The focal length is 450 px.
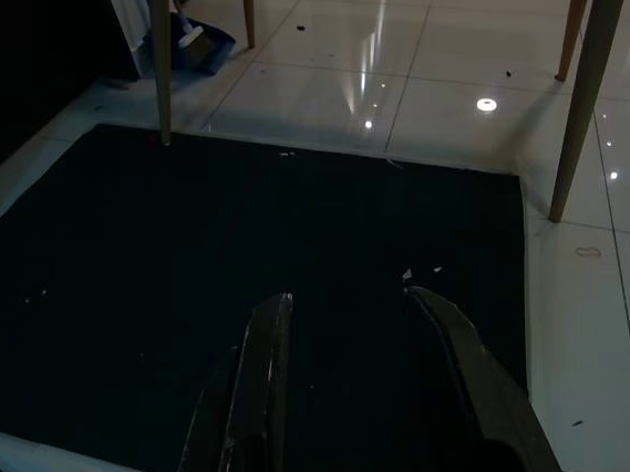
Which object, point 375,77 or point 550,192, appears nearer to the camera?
point 550,192

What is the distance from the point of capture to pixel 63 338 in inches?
36.40

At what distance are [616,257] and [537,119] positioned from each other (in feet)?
1.647

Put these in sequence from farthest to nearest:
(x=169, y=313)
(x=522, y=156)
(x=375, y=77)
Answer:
(x=375, y=77) → (x=522, y=156) → (x=169, y=313)

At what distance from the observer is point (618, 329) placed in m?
0.846

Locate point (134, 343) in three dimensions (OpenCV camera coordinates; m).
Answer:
(-0.356, 0.213, 0.898)

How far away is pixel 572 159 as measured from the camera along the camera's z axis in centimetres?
91.9

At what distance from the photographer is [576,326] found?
0.856m

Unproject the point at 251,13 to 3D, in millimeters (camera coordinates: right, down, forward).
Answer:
(-215, -762, 1570)

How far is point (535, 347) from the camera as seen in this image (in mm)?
836

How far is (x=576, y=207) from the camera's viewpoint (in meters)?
1.048

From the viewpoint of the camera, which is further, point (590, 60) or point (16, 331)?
point (16, 331)

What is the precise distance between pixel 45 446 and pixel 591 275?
3.544 ft

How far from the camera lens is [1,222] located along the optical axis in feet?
3.804

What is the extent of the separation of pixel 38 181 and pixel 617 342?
142.3cm

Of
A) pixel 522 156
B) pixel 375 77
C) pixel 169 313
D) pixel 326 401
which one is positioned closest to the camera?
pixel 326 401

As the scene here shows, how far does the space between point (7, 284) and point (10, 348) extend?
0.178 metres

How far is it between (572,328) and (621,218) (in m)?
0.334

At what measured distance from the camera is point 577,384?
30.93 inches

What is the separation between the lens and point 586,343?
83.5cm

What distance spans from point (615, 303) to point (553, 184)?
0.345m

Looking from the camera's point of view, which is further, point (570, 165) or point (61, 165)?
point (61, 165)

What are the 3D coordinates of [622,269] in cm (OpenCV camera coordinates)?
(63.0, 6.8, 92.8)
